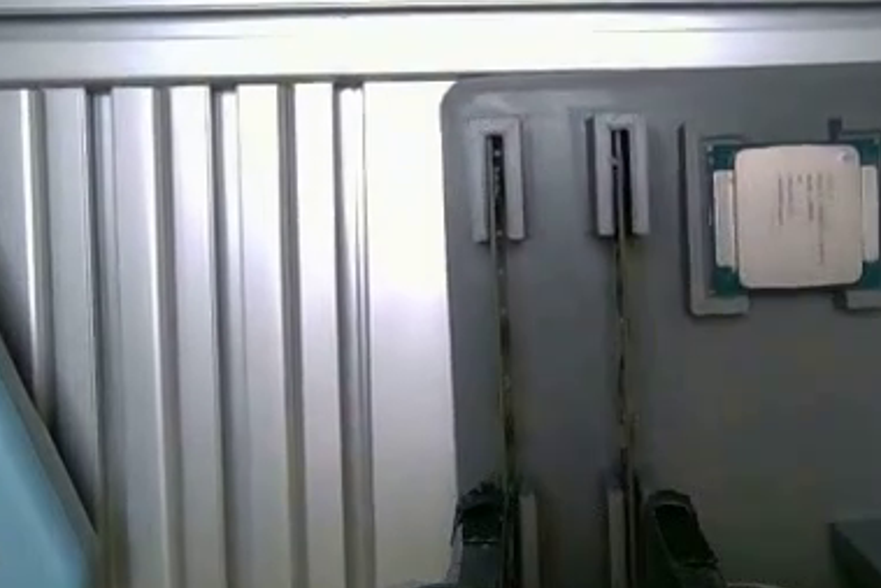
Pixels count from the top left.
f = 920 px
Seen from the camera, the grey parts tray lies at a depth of 28.4 cm.
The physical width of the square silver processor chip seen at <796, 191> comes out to 3.9 cm.
